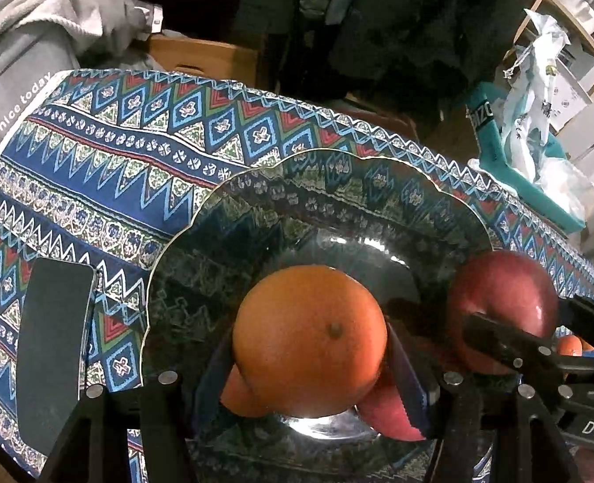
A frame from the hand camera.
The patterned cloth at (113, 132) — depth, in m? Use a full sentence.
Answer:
The z-distance from the camera to the patterned cloth at (113, 132) is 0.191m.
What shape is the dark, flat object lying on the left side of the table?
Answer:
A rectangle with rounded corners
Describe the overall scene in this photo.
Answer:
A table covered with a blue patterned cloth holds a clear, dark-tinted bowl with fruit in and above it, and a dark phone-like object lies to the left. Black gripper parts reach in from the bottom and right edges. Behind the table are dark fabric, a grey cloth and a teal container with plastic bags.
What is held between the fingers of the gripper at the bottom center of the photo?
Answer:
The gripper is holding a round orange fruit.
